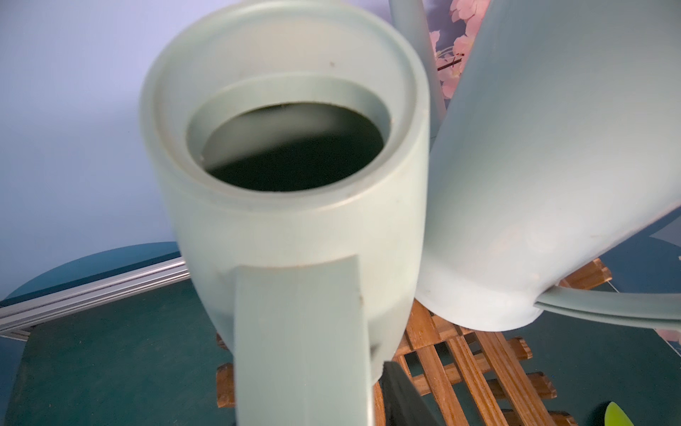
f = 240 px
Prompt: The tall pale-green plastic watering can at (552, 172): lateral and vertical shift needed to align the TCP (centimetres)? Roughly is fine.
Response: 8 to the right / 6 up

Prompt: Give me the range from the camera to the tall pale-green plastic watering can at (552, 172). Use centimetres. Roughly is fine.
Response: 9

